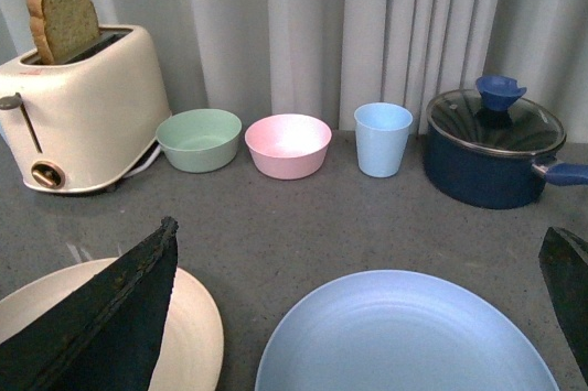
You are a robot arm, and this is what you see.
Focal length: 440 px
In the gripper's frame, what is the left/right and up/down move toward the light blue plate near [376, 334] in metres? Answer: right: 0.04 m and down: 0.26 m
Side offset from my fingertips to the cream-beige plate near [188, 369] in metres? Answer: left: 0.11 m
The light blue plate near [376, 334] — how far ahead of the fingertips along the approach axis in metres? Answer: 0.17 m
Tell me whether the jaws would still fall short of the cream-beige plate near [188, 369] once pushed 0.2 m along their axis. (yes/no) Answer: no
